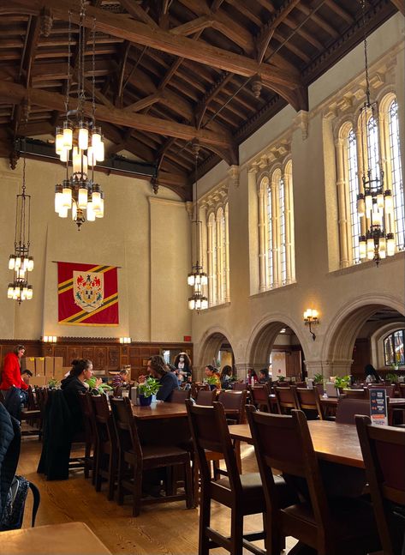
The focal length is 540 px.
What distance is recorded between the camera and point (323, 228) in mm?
12188

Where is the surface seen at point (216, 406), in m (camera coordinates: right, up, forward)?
(0.07, -0.67, 2.83)

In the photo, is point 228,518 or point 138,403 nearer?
point 228,518

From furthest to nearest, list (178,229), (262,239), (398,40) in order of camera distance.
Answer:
1. (178,229)
2. (262,239)
3. (398,40)

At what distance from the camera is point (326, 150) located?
40.7 feet

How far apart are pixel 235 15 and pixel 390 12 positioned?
10.9 ft

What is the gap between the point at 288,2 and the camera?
10.8m

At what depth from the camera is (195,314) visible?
1834 centimetres

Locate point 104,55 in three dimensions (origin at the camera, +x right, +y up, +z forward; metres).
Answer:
(-2.56, 5.82, 14.27)

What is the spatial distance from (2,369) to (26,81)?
281 inches

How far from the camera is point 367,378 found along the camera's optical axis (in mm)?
11102

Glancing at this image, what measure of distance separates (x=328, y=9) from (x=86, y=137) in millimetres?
7478

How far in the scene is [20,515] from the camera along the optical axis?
2.26m

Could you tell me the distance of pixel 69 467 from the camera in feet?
20.0

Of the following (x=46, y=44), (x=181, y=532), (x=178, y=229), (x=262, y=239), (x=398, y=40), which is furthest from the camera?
(x=178, y=229)

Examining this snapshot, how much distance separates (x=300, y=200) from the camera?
13.1 meters

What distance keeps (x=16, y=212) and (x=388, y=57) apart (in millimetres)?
11087

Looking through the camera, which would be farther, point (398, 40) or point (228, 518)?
point (398, 40)

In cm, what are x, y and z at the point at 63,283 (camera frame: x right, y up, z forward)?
(-425, -18, 1666)

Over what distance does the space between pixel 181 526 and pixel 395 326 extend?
1513cm

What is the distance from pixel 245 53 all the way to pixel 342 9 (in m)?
2.27

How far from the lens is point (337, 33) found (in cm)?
1172
